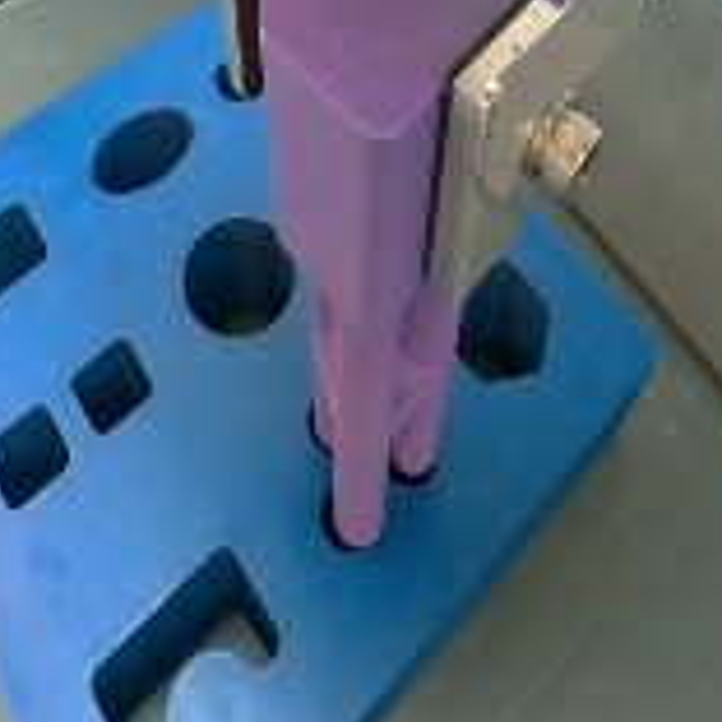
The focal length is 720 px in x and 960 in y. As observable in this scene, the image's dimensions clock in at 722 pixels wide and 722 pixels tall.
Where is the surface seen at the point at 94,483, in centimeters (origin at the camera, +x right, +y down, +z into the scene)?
(-8.8, 3.0, 23.7)

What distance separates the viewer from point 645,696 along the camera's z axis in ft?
0.889

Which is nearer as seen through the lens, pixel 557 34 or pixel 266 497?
pixel 557 34

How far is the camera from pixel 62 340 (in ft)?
0.845

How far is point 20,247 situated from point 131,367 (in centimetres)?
7.3

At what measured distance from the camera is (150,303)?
266 mm

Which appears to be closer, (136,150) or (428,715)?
(428,715)

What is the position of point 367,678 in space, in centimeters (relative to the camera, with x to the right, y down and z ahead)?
(0.2, 7.0, 21.9)

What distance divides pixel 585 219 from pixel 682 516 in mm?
115

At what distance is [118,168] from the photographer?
31.0 centimetres

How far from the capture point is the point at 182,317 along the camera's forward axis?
265 millimetres

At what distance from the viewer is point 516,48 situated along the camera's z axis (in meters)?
0.105

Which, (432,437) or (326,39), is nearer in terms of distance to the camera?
(326,39)

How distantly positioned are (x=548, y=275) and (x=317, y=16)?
186 mm

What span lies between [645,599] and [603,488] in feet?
0.116

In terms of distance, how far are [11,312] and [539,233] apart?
0.669ft

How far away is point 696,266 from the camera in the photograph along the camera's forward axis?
322 millimetres

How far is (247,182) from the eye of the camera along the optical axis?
29.2 centimetres

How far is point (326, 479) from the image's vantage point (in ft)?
0.797

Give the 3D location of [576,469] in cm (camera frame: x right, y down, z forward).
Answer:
(7.8, 2.9, 26.8)

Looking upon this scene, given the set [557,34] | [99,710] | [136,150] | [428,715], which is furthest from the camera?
[136,150]

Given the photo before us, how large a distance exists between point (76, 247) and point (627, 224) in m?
0.244

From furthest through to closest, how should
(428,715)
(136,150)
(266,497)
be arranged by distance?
(136,150) → (428,715) → (266,497)
